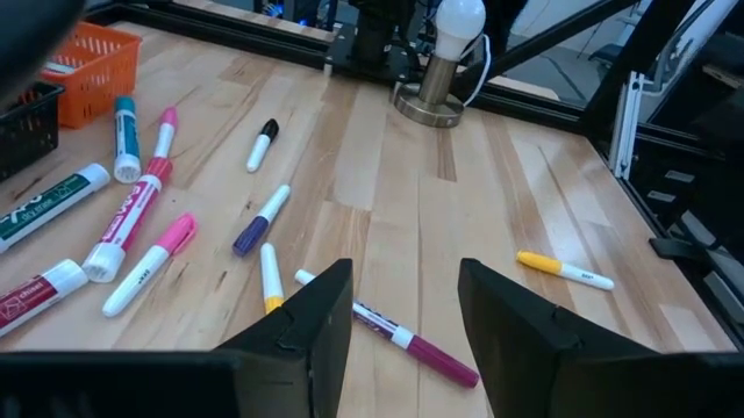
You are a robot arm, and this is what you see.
Prompt: Describe the move, relative to the hand, that would put the fingertips at the lamp.
Response: 59 mm to the right, 20 mm up and 430 mm forward in the hand's frame.

Prompt: Is the purple marker @ (251, 233) or the blue marker @ (128, 170) nearer my end effector?
Response: The purple marker — that one's closer.

Prompt: Estimate how far from the lens the magenta marker @ (101, 265) is.
Response: 227 mm from the camera.

Prompt: Tell me which way, left or right, the TCP should go for the magenta marker @ (101, 265).
Response: Confirmed: left.

